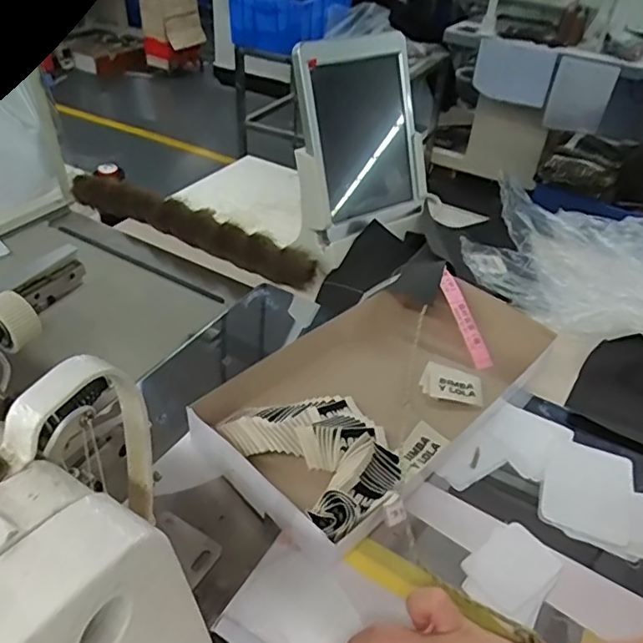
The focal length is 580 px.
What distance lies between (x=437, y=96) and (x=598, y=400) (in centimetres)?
196.7

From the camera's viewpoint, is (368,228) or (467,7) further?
(467,7)

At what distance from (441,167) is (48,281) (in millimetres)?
2241

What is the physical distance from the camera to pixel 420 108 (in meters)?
2.377

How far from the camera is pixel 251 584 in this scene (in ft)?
1.218

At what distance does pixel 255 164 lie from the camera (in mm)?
839

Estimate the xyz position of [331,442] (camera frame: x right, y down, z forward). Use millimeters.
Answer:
(7, 93, 444)

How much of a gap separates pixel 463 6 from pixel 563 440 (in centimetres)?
216.7

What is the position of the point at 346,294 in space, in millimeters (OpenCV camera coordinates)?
(28, -31, 649)

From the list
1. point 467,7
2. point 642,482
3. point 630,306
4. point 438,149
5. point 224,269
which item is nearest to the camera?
point 642,482

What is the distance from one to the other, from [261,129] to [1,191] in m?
1.698

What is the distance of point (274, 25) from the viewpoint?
203.6cm

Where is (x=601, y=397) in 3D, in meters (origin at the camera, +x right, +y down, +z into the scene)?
(0.271, 0.073, 0.556)

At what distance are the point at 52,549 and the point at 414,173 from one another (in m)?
0.626

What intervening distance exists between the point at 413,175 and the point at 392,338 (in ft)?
0.770

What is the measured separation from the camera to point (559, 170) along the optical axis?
6.454ft

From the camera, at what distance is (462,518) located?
423 mm

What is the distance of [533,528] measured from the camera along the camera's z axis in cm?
41.8

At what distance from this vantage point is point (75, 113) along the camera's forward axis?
2.571 m

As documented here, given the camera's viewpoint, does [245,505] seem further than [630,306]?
No

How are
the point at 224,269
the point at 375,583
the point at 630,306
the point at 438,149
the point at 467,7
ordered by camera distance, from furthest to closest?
the point at 438,149 → the point at 467,7 → the point at 224,269 → the point at 630,306 → the point at 375,583

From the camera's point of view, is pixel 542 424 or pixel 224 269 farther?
pixel 224 269

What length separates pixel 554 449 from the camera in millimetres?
477
